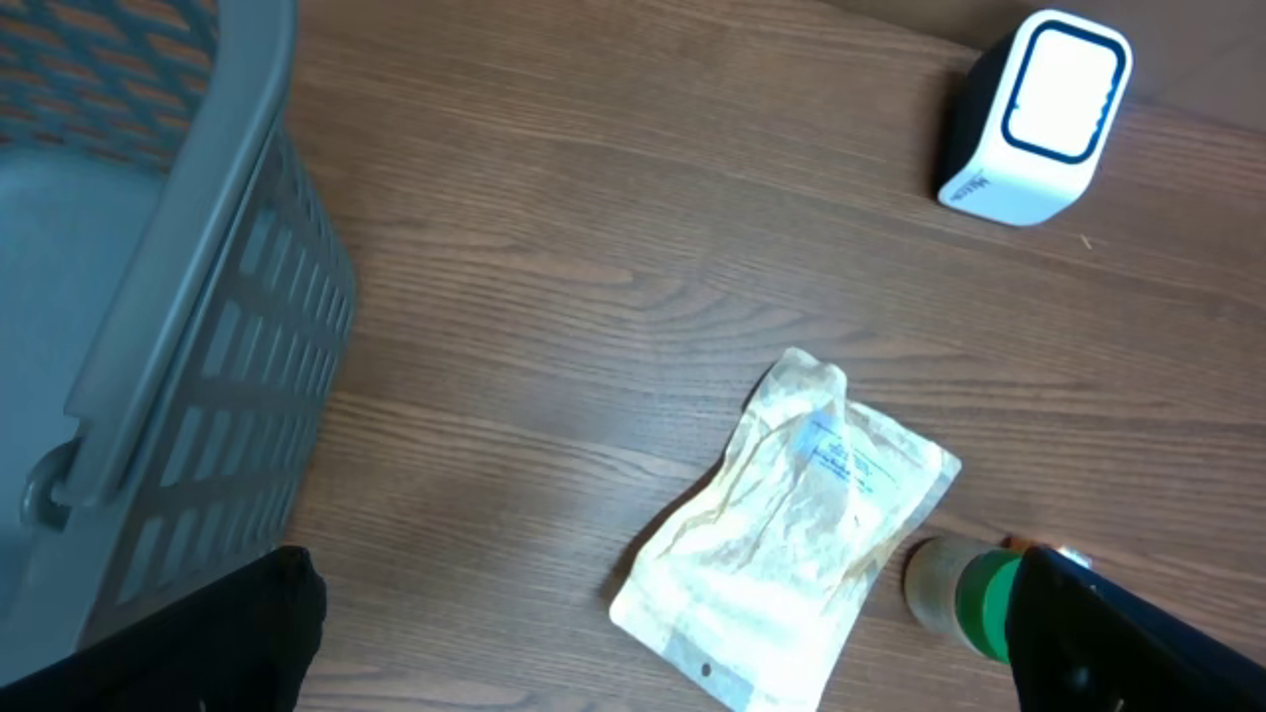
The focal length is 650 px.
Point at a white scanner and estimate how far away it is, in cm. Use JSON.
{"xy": [1039, 115], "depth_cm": 43.8}
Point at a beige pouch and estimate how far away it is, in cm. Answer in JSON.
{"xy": [794, 525], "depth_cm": 41.9}
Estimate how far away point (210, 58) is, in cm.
25.6
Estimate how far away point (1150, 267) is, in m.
0.519
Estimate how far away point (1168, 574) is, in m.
0.484
